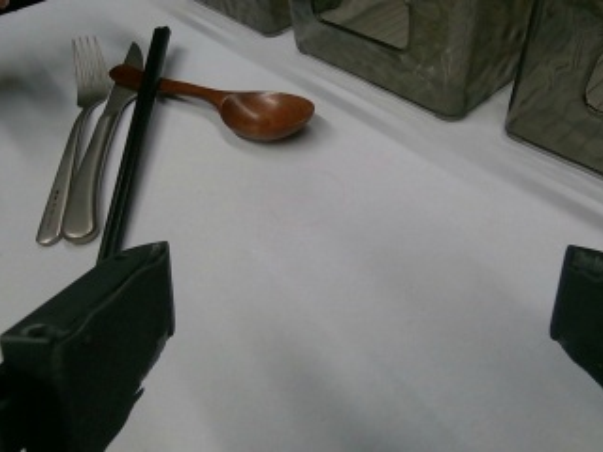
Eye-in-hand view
The surface at (526, 177) appears at a camera distance of 19.2cm.
The surface at (396, 125) appears at a camera distance of 23.5cm.
The surface at (83, 44) appears at a camera distance of 38.3cm.
The surface at (579, 411) appears at a camera distance of 12.5cm.
